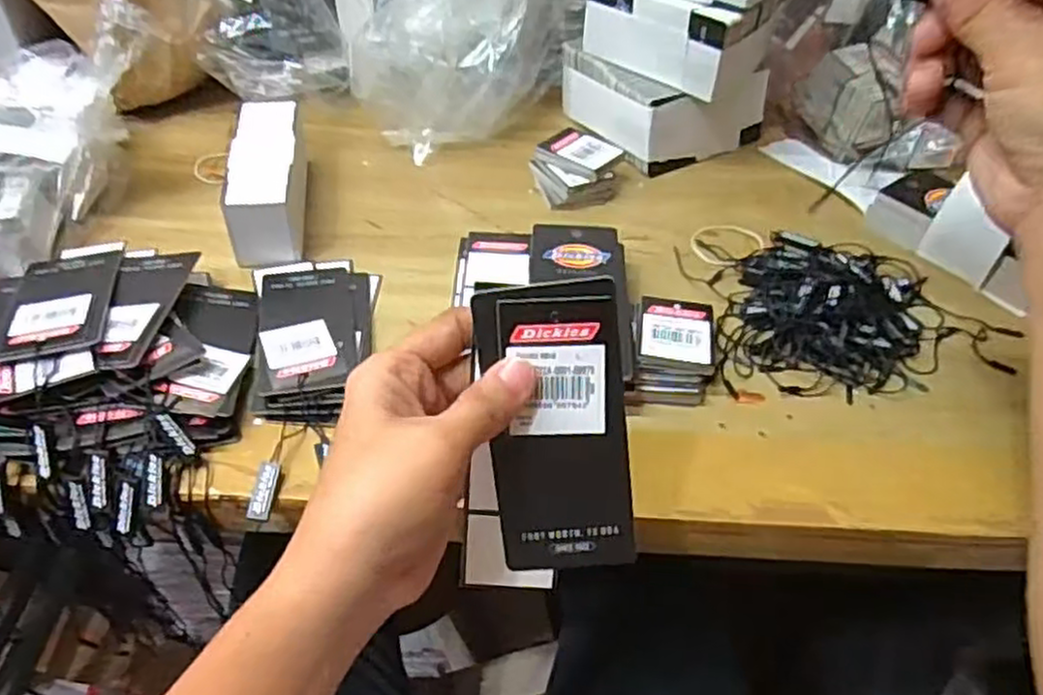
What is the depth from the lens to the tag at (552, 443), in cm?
26.9
